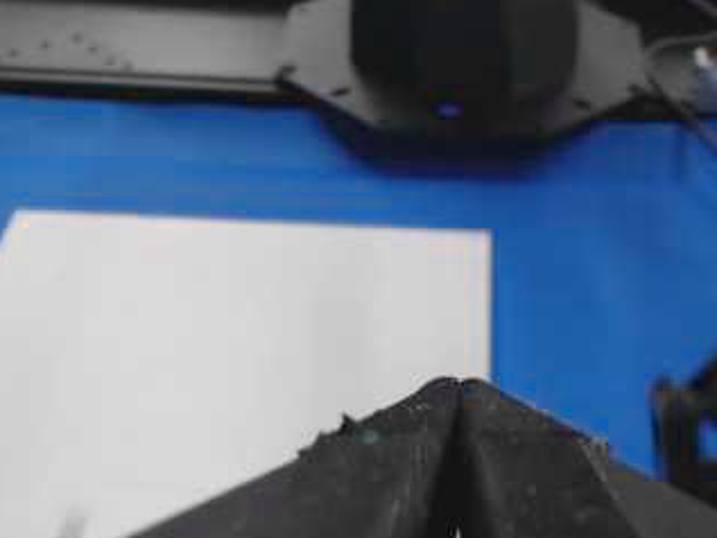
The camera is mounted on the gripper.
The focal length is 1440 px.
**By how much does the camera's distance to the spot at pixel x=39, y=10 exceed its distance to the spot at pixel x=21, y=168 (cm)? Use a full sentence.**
Measured from the camera, the spot at pixel x=39, y=10 sits behind the spot at pixel x=21, y=168 by 14.5 centimetres.

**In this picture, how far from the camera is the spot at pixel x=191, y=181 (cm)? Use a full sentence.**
Seen from the camera, the spot at pixel x=191, y=181 lies at a depth of 68.1 centimetres.

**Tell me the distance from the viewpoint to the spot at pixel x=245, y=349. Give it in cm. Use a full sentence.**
The z-distance from the camera to the spot at pixel x=245, y=349 is 57.0 centimetres.

